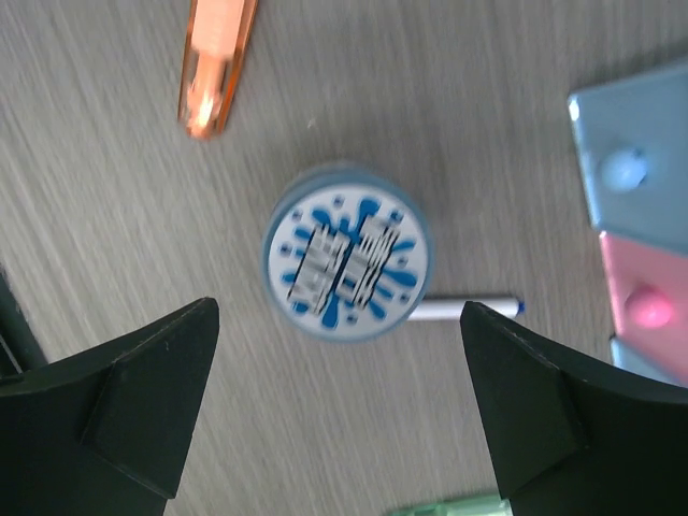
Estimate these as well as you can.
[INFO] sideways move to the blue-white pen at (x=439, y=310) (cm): right by 5.4
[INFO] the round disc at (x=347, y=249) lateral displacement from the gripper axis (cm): right by 0.3
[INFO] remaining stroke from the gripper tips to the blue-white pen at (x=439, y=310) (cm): 4.5
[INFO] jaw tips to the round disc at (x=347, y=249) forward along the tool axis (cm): 1.8
